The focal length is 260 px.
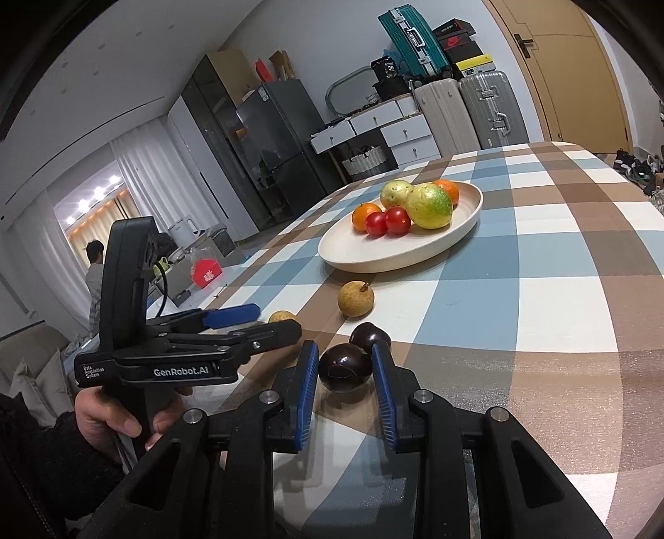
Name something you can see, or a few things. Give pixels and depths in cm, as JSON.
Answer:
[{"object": "round plum", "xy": [345, 367], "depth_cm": 12.2}]

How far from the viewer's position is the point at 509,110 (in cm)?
103.8

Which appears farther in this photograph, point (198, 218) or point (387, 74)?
point (198, 218)

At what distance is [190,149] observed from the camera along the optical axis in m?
2.62

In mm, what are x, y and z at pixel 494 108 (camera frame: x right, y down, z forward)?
(931, -1113, 1083)

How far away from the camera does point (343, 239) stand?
33.4 centimetres

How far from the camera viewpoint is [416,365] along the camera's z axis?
141mm

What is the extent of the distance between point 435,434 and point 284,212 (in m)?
2.91

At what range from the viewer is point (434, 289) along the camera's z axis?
190mm

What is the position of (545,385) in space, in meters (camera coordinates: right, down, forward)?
(0.098, 0.048, 0.089)

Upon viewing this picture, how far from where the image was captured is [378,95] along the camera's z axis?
62.27 inches

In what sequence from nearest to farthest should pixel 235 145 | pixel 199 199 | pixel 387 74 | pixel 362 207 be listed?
pixel 362 207
pixel 387 74
pixel 235 145
pixel 199 199

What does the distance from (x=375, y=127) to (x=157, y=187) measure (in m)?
2.98

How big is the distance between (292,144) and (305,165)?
234 millimetres

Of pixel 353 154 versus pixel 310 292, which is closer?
pixel 310 292

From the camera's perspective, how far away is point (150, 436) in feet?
0.38

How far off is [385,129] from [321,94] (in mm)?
987

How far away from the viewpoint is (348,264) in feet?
0.74
